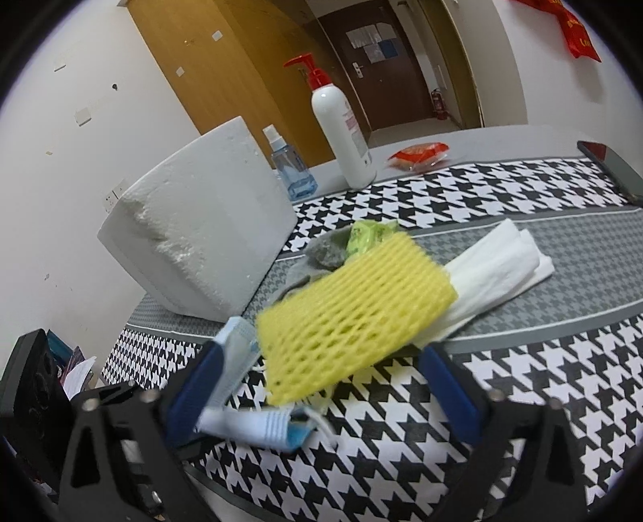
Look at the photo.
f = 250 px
Distance (the point at (463, 249), the point at (485, 202)) (centimetres) ... 7.2
the point at (267, 141) to the point at (341, 283) straight line (centimetres) ... 144.8
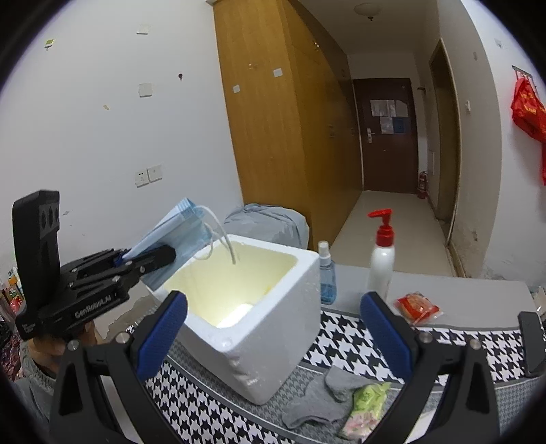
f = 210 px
Distance (the point at (295, 178), the point at (302, 159)) (centimetres) ... 14.9
the point at (228, 276) to the point at (316, 101) straight line (centimetres) ... 159.8
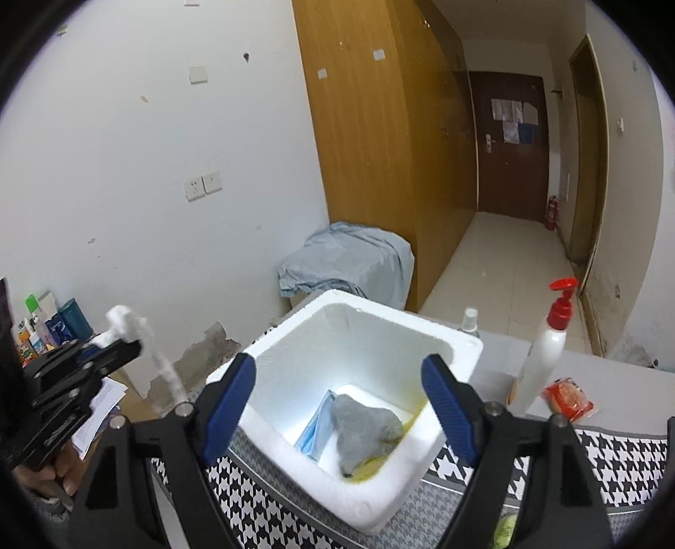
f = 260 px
Distance (the point at (500, 214), the point at (154, 309)) (centimetres) ... 390.7
the point at (498, 186) to the point at (328, 445) straight line (centimetres) ... 373.2
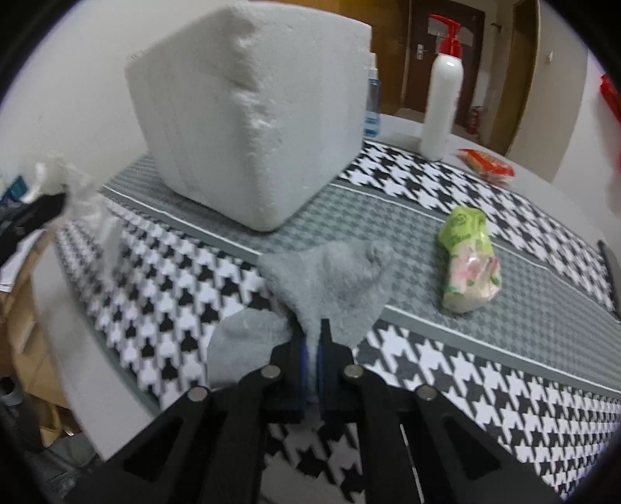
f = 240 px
Distance (the point at (357, 80), the point at (162, 300)) (centimetres) ... 24.6
the point at (332, 142) to the point at (408, 142) straight line (centimetres) ... 17.6
